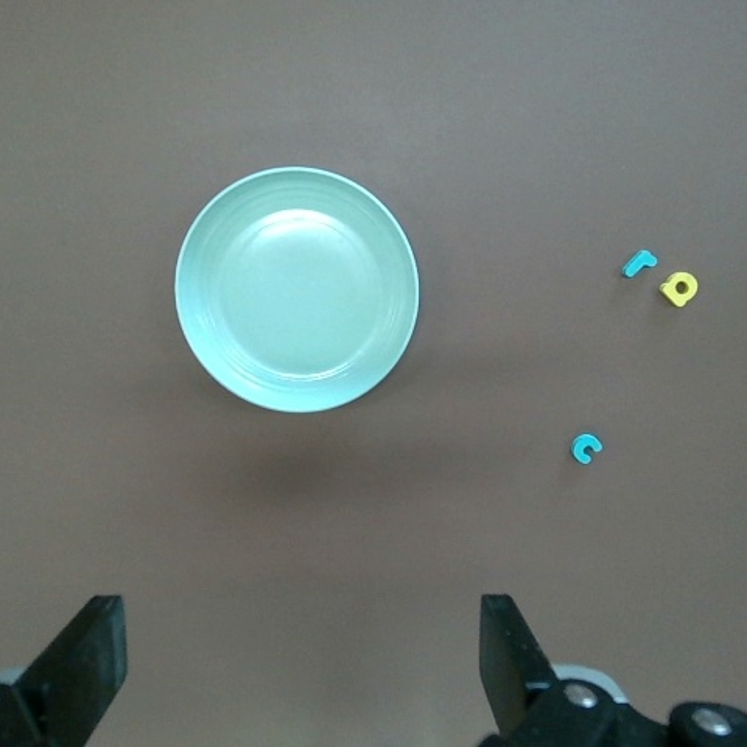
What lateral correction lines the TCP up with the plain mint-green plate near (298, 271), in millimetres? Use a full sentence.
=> In the left-right direction, the plain mint-green plate near (298, 271) is displaced from the claw by 27 millimetres to the left.
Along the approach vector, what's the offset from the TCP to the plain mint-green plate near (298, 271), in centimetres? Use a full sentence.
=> Moving straight along its axis, the tool tip reaches the level of the plain mint-green plate near (298, 271) after 35.1 centimetres.
